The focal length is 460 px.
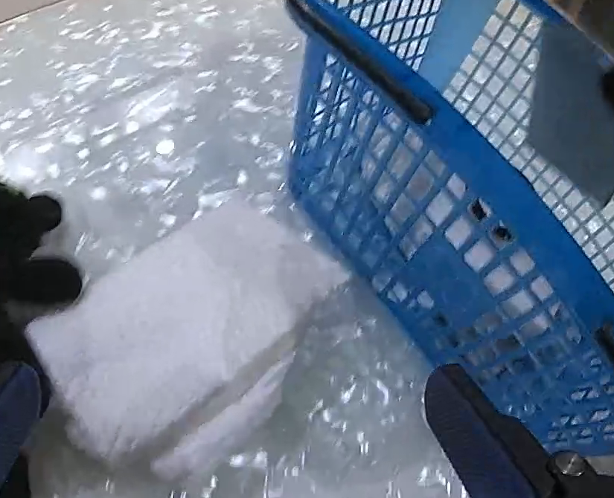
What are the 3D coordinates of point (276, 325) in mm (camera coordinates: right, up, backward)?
(-12, -30, -179)

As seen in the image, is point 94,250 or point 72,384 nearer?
point 72,384

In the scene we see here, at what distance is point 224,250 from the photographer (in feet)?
0.644

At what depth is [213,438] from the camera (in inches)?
6.33

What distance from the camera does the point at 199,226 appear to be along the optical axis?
0.204 m

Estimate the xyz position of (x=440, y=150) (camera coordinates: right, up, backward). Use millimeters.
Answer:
(41, 29, -133)

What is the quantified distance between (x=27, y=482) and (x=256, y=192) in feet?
0.630

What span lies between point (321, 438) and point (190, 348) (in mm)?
81

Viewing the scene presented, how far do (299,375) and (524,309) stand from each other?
0.365 ft

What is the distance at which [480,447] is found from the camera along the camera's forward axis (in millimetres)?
86

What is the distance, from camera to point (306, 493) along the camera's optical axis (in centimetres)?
18.9

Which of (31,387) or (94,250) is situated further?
(94,250)

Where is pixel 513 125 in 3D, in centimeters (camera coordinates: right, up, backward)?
(14.0, 7.9, -27.4)

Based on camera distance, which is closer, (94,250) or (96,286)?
(96,286)

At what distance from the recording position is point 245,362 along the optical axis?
171 mm

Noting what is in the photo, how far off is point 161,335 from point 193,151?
13.0 cm

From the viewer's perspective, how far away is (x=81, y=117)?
0.252 metres

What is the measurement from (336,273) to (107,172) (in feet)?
0.471

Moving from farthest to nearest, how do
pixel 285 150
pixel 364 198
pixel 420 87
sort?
pixel 285 150 → pixel 364 198 → pixel 420 87

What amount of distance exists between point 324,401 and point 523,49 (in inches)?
9.49

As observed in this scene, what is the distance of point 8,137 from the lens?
0.231 meters

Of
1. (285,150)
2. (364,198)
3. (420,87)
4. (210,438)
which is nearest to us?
(420,87)

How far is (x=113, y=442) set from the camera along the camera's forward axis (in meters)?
0.143
